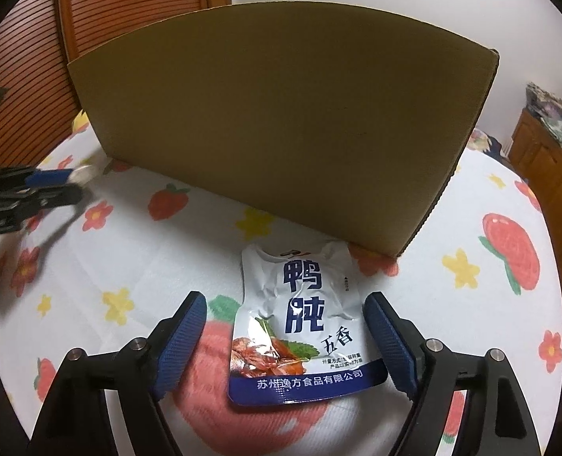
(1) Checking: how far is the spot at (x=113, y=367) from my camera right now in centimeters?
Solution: 5.5 centimetres
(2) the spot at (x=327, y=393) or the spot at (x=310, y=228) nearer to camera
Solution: the spot at (x=327, y=393)
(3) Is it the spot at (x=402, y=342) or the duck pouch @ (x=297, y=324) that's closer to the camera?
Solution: the spot at (x=402, y=342)
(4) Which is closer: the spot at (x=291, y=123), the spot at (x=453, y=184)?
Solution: the spot at (x=291, y=123)
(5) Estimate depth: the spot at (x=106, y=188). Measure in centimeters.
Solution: 18.3 centimetres
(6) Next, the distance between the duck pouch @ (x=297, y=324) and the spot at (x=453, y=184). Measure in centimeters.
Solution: 18.9 centimetres
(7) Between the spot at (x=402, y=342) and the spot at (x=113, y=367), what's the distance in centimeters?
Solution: 9.8 centimetres
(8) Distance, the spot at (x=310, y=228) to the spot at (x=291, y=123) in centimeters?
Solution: 7.1 centimetres
